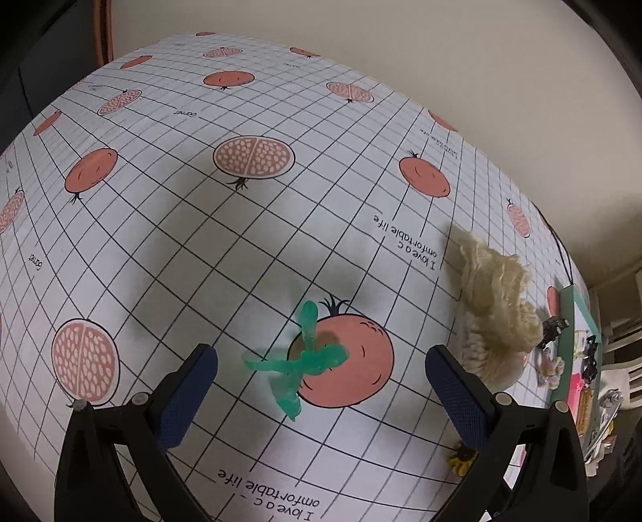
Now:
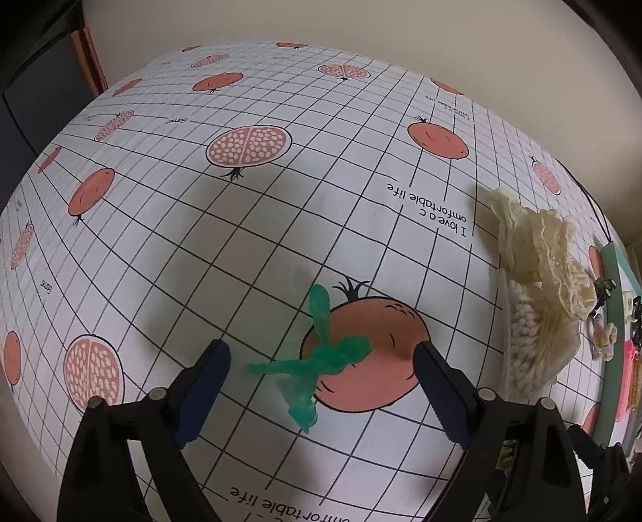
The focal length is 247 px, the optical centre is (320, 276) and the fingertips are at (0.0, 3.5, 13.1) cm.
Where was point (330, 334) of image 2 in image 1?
[314, 341]
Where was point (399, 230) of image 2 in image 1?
[378, 259]
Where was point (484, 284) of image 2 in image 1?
[444, 312]
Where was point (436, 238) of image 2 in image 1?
[409, 269]
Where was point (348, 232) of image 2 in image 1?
[336, 255]
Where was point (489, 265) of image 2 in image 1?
[451, 297]
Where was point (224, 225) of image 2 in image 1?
[228, 233]
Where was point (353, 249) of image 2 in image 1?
[339, 271]
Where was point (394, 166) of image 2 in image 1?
[382, 198]
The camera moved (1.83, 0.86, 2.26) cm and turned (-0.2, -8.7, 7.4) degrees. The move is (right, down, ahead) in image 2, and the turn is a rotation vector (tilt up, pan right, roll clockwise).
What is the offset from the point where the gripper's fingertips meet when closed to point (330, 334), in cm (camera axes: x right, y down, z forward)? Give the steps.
Match in image 1: (314, 341)
Lens distortion: small
Corrected for the turn = (314, 341) rotated by (0.2, 8.7, -7.4) degrees = (360, 339)
Parallax in x = 360 − 330 = 30 px
Pixels from centre = 360 − 320 = 40 px
Depth = (focal length × move right − pixels from centre × move ahead) / parallax = (247 × 1.83 − 40 × 2.26) / 30 = (452.01 − 90.4) / 30 = 361.61 / 30 = 12.1 cm
Right of the camera = (x − centre x) × depth / focal length = (330 − 320) × 12.1 / 247 = 0.5 cm
Down from the camera = (y − centre y) × depth / focal length = (334 − 276) × 12.1 / 247 = 2.8 cm
Offset = (right, down, depth) − fingertips = (0.5, 2.8, 12.1) − (0.0, 3.5, 13.1) = (0.5, -0.7, -1.0) cm
If I closed now, would that point be between the fingertips? yes
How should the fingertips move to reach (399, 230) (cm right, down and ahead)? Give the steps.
Match in image 1: (378, 259)
Lens distortion: too large to triangulate
Depth ≈ 15.1 cm
Right of the camera ≈ 5.1 cm
Down from the camera ≈ -3.0 cm
Offset = (right, down, depth) − fingertips = (5.1, -3.0, 15.1) − (0.0, 3.5, 13.1) = (5.1, -6.5, 2.0) cm
If I closed now, would that point be between the fingertips? no
